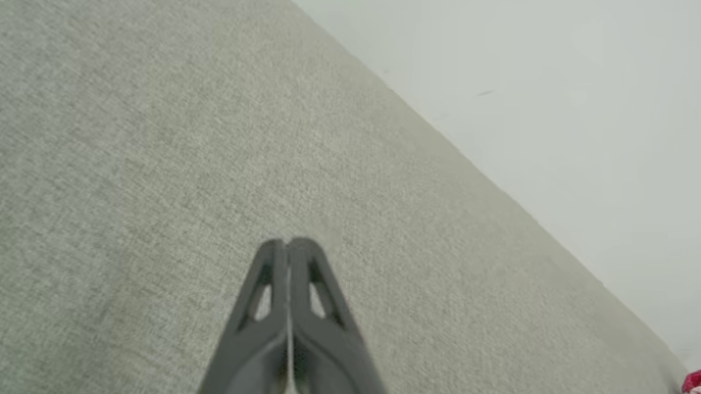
Point (x=16, y=101) — depth, in centimetres? Use a full sentence.
Answer: The distance between the lens and point (x=16, y=101) is 14.5 cm.
What is the direct line distance between point (x=16, y=101) and point (x=222, y=248), in centimetres? Use a full sentence.
Answer: The segment joining point (x=16, y=101) and point (x=222, y=248) has a length of 8.3 cm.
How far is point (x=506, y=182) from where the picture was taken, in centimetres? Use a full sentence.
Answer: In this image, the depth of point (x=506, y=182) is roughly 80.5 cm.
What distance separates point (x=323, y=45) from the camera, in centimetres? Use a full sentence.
Answer: From the lens, point (x=323, y=45) is about 35.7 cm away.
Give me the depth of point (x=484, y=188). I need it in centimetres. Use a full sentence.
Answer: Point (x=484, y=188) sits 42.4 cm from the camera.
